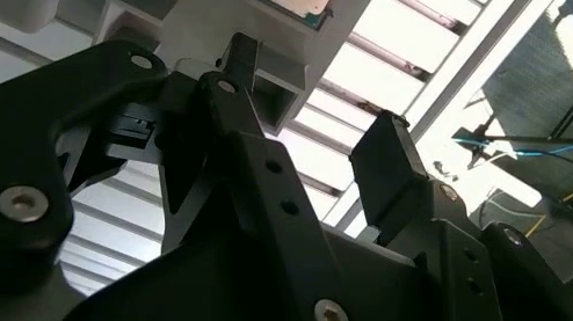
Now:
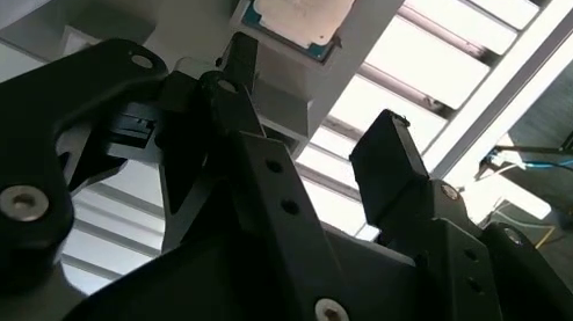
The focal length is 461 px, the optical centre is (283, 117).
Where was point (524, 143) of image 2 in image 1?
[515, 133]
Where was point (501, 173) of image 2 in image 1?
[492, 161]
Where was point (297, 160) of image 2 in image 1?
[296, 119]
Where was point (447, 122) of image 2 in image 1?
[424, 85]
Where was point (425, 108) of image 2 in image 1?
[406, 73]
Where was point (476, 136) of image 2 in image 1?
[449, 97]
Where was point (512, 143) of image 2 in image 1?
[503, 132]
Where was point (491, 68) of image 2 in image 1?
[460, 37]
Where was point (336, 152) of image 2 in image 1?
[330, 112]
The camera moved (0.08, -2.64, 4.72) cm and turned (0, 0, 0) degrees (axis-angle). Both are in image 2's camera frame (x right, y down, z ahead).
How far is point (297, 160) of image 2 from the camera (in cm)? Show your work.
Match in image 1: (296, 119)
Lens distortion: small
Corrected for the turn = (296, 119) rotated by (0, 0, 0) degrees = (296, 119)
Shift in y = 119 - 160 = -41 px
Pixels from centre = 119 - 117 = 2 px
Depth = (focal length * move down - pixels from centre * move ahead) / shift = (461 * (-2.64) - 2 * 4.72) / (-41) = (-1217.04 - 9.44) / (-41) = -1226.48 / (-41) = 29.9 cm
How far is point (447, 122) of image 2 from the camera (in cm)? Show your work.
Match in image 1: (424, 85)
Lens distortion: small
Corrected for the turn = (424, 85) rotated by (0, 0, 0) degrees = (424, 85)
Shift in y = 85 - 122 = -37 px
Pixels from centre = 85 - 117 = -32 px
Depth = (focal length * move down - pixels from centre * move ahead) / shift = (461 * (-2.64) - (-32) * 4.72) / (-37) = (-1217.04 - (-151.04)) / (-37) = -1066 / (-37) = 28.8 cm
